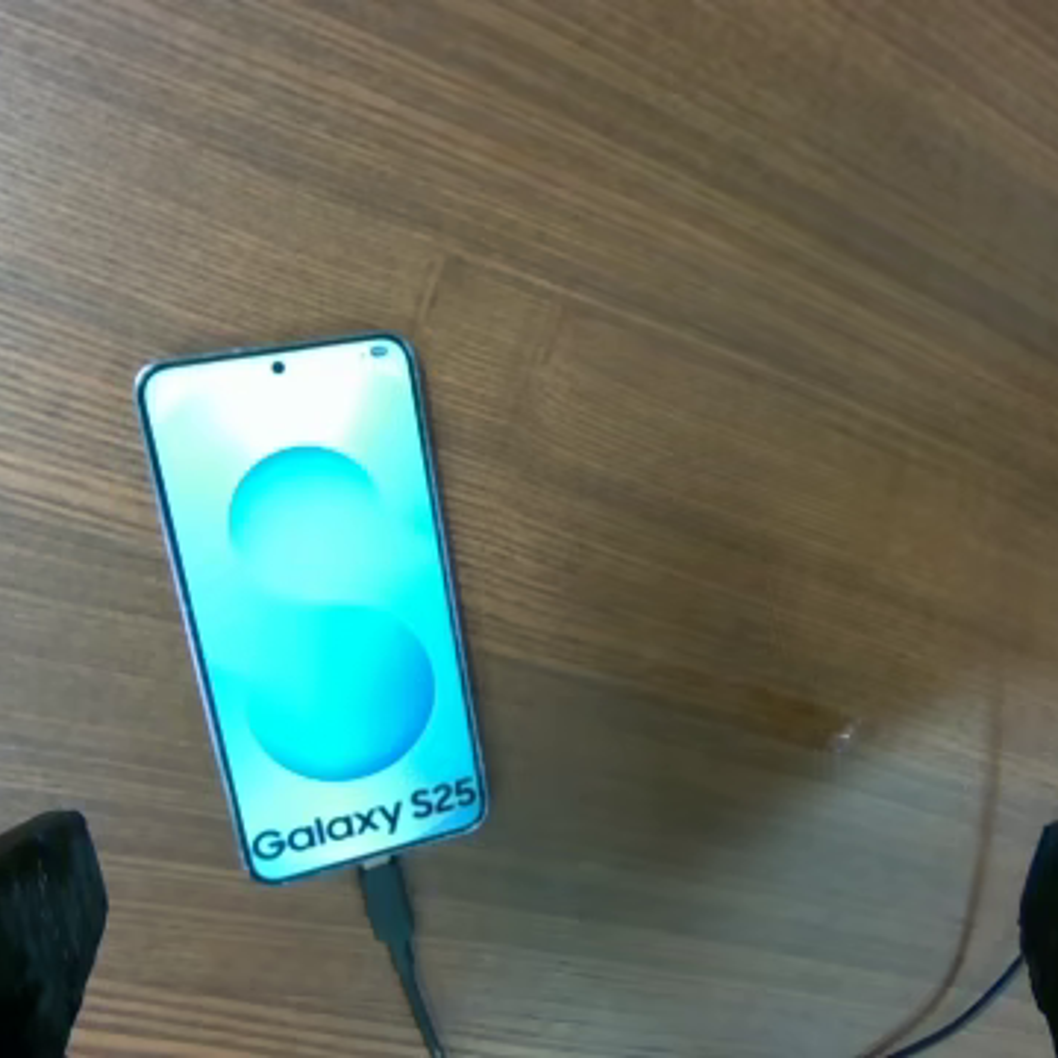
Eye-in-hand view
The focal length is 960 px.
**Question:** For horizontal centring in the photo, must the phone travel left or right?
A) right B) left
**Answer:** A

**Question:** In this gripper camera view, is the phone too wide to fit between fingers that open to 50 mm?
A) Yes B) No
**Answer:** A

